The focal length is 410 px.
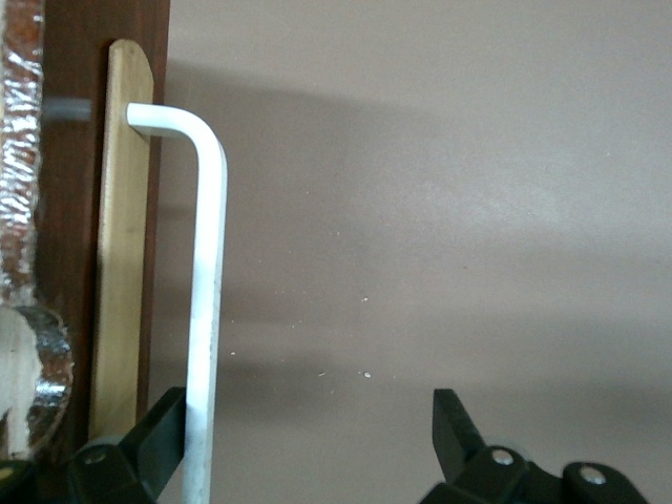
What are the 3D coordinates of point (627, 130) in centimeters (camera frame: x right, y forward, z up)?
(20.9, 29.3, 9.1)

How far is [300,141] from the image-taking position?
284 millimetres

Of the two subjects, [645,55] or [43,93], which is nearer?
[43,93]

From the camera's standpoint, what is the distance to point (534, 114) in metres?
0.290

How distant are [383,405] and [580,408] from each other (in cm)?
14.4

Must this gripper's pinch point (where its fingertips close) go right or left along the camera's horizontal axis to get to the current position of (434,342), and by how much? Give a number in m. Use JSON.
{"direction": "right", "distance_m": 0.078}

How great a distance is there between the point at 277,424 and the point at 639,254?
0.289 meters

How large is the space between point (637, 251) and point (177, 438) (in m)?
0.322

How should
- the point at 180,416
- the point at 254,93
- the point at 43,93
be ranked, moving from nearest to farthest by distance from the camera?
the point at 43,93 < the point at 180,416 < the point at 254,93

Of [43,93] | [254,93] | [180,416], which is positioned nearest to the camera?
[43,93]

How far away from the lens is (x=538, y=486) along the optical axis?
0.100 m

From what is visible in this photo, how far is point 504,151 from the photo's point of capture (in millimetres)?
289

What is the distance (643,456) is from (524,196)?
0.210 metres

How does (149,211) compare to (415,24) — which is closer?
(149,211)

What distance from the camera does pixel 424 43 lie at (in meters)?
0.286

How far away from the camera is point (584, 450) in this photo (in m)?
0.294

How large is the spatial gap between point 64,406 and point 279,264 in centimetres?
17.9

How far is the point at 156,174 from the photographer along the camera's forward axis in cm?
15.2

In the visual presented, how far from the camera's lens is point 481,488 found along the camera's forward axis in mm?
89

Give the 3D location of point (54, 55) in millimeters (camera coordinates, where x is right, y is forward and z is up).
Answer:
(-75, 107, 53)

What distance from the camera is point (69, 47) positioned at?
11.3 cm

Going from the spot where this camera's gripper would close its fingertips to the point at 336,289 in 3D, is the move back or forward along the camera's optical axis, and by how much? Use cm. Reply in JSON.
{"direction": "forward", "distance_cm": 12.2}

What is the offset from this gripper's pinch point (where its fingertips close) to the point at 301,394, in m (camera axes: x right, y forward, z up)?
(-0.016, 0.121, -0.035)

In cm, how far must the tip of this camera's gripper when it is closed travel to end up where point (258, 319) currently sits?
12.9

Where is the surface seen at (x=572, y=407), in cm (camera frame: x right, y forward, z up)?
(17.0, 29.4, -11.0)

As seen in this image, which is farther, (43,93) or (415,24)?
(415,24)

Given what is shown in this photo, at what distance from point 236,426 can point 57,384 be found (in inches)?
7.53
